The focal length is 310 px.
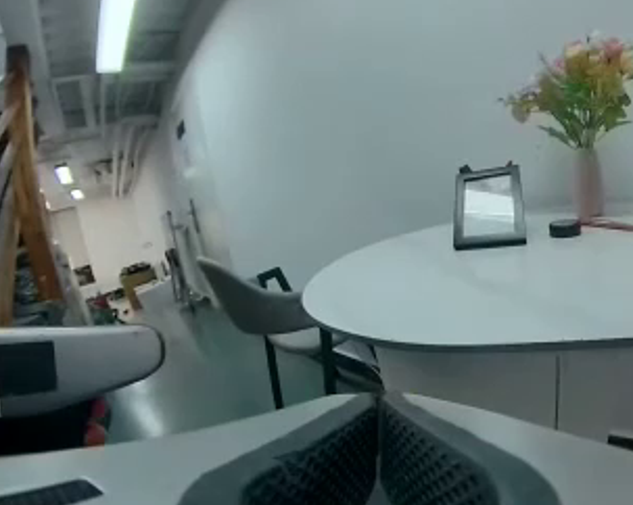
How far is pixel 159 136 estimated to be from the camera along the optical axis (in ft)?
12.178

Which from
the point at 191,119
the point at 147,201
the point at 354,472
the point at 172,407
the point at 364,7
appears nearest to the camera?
the point at 354,472

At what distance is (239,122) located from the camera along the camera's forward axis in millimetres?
1829

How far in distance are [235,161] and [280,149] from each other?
62.0 cm

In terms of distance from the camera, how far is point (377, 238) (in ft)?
3.771

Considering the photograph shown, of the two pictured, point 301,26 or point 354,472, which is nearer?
point 354,472

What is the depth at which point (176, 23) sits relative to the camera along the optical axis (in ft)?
7.702

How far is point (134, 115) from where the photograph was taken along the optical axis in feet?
11.528

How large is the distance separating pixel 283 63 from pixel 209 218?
1.734 meters

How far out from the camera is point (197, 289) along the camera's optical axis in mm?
3857

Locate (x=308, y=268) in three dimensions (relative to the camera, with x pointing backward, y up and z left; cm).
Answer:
(-161.8, -8.0, 4.4)

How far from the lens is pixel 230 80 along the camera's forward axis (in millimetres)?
1793

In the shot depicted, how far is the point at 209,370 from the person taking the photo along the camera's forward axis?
212.9 cm

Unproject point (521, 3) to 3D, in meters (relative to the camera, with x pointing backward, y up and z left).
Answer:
(-0.517, 0.592, -0.455)

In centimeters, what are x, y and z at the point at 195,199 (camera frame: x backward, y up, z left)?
(-303.0, 50.3, 118.0)

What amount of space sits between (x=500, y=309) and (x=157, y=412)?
2067mm

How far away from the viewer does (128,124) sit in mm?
3594

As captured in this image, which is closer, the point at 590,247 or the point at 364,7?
the point at 590,247

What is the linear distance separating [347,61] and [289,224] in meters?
0.864

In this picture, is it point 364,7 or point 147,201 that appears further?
point 147,201

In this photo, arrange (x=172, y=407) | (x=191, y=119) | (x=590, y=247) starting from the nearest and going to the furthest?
(x=590, y=247), (x=172, y=407), (x=191, y=119)

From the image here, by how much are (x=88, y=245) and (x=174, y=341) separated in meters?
2.787

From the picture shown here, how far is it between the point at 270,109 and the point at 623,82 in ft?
4.797
